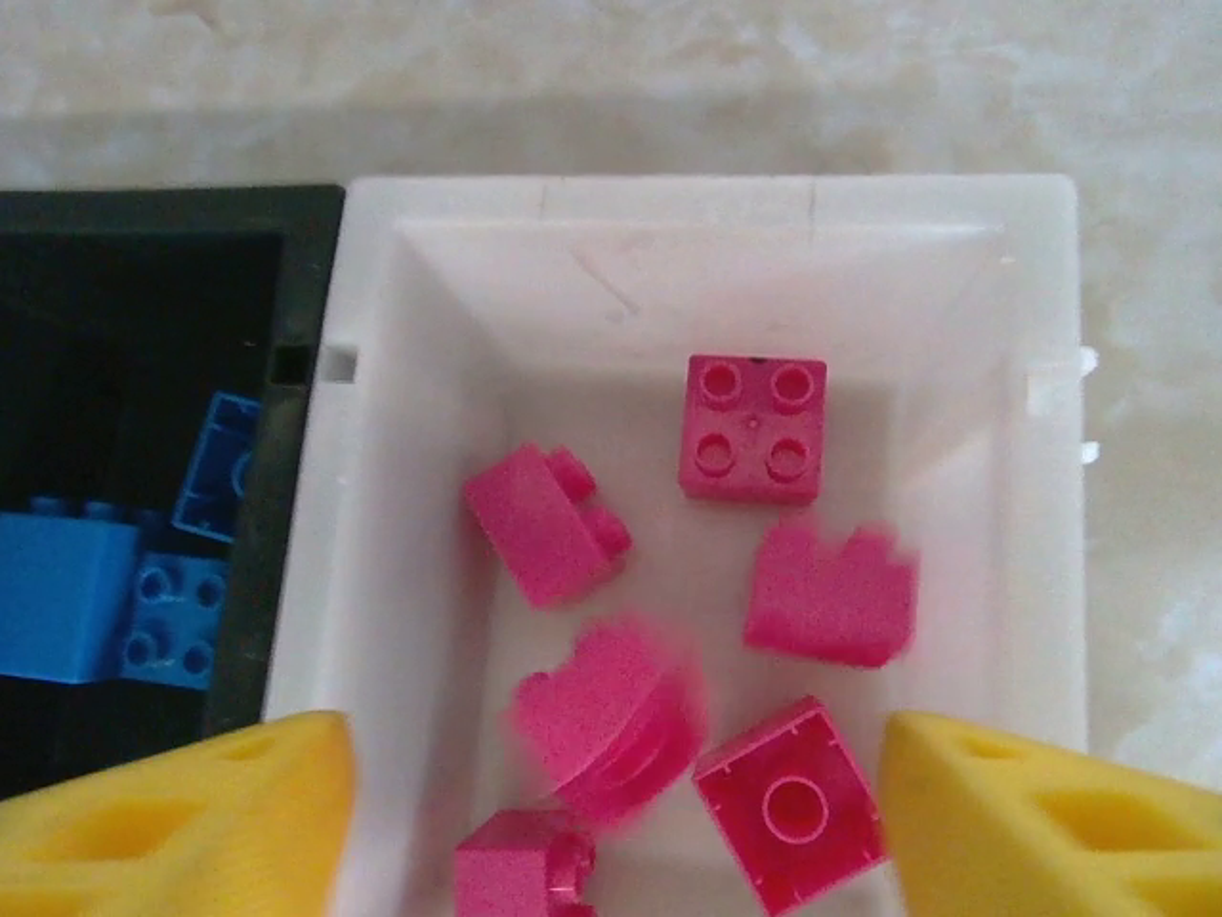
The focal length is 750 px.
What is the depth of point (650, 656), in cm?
14.9
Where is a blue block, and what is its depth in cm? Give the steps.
Location: (205, 511)
Opposite edges: (201, 534), (232, 396)
Size in the image = sqrt((232 - 201)^2 + (534 - 396)^2) = 141 px
True size ≈ 3.1 cm
Distance = focal length * true size / size in the image = 750 * 3.1 / 141 = 16.5 cm
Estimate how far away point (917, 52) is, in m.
0.204
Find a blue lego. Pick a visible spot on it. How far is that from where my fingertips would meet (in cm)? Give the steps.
Where the fingertips would meet: at (616, 750), depth ≈ 9.3 cm
Blue lego: at (65, 564), depth ≈ 17.9 cm
Ahead = object depth - fingertip depth = 17.9 - 9.3 = 8.6 cm
Right of the fingertips ≈ -13.2 cm
Down from the fingertips ≈ -1.2 cm
Straight-line distance = sqrt(ahead^2 + right^2 + down^2) = sqrt(8.6^2 + (-13.2)^2 + (-1.2)^2) = 15.8 cm
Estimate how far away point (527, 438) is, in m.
0.198
